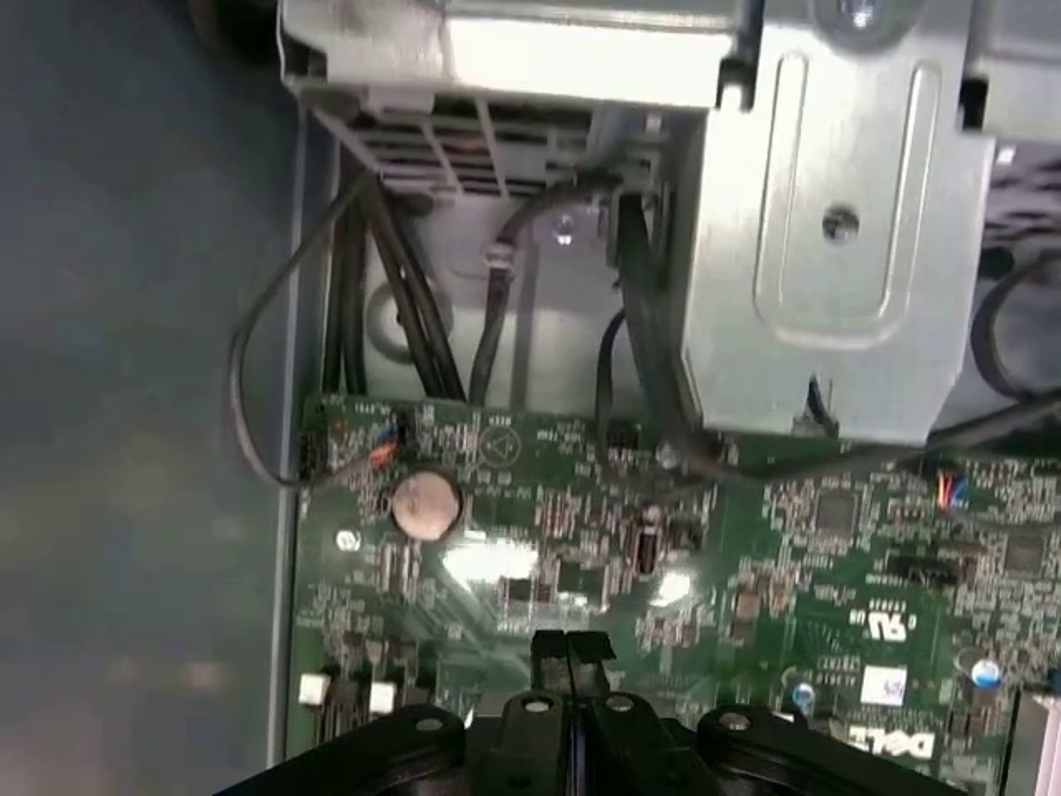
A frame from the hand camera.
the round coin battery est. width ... 2.2 centimeters.
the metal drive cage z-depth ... 11.0 centimeters.
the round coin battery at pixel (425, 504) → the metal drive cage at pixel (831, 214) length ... 13.3 centimeters.
